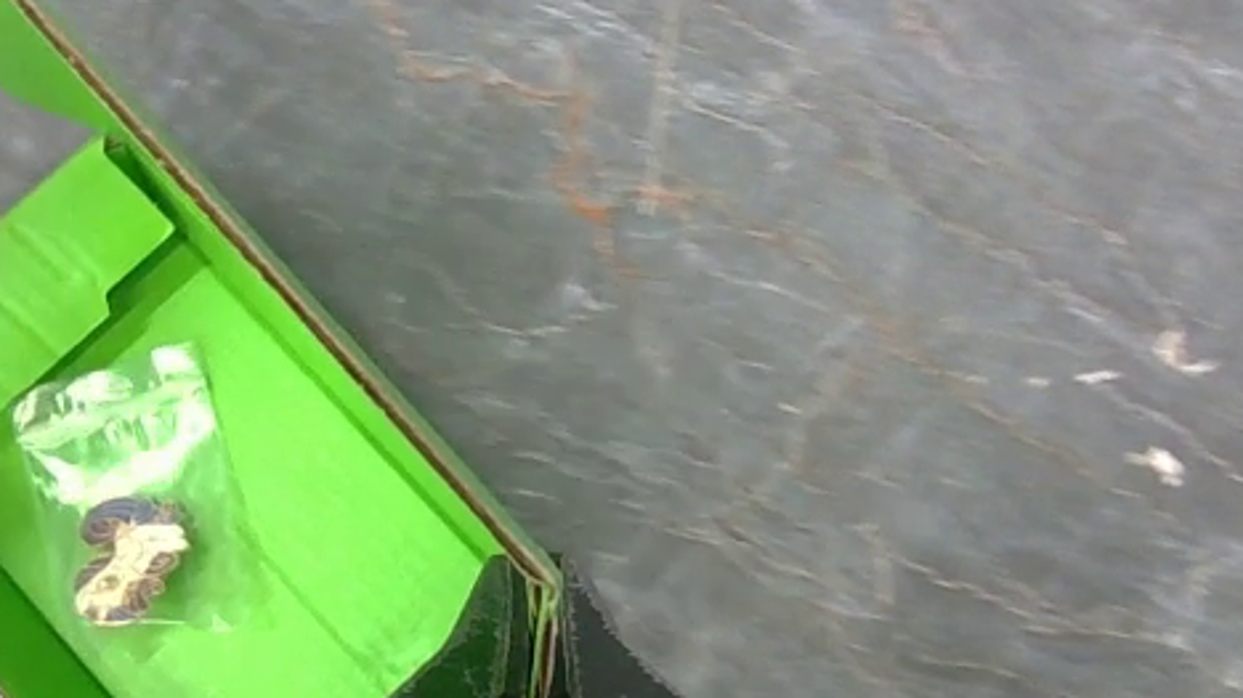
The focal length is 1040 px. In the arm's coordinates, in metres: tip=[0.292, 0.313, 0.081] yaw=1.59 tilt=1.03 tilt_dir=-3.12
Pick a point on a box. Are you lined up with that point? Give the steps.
Box: pixel (120, 258)
Where the gripper would land if lowered vertically: (535, 587)
Gap right in the picture ~ -0.081 m
Gap up in the picture ~ 0.065 m
Picture right, in the arm's axes = (cos(yaw), sin(yaw)) = (cos(1.59), sin(1.59)) = (-0.019, 1.000)
Picture up, in the arm's axes = (-sin(yaw), cos(yaw)) = (-1.000, -0.019)
Move = gap right * picture right + gap up * picture up = -0.081 * (-0.019, 1.000) + 0.065 * (-1.000, -0.019) = (-0.063, -0.082) m
Goal = tip + move = (0.292, 0.313) + (-0.063, -0.082) = (0.229, 0.231) m
Distance to move = sqrt((-0.063)**2 + (-0.082)**2) = 0.103 m
Lined up (within 0.02 m)? 0.103 >= 0.02, so no
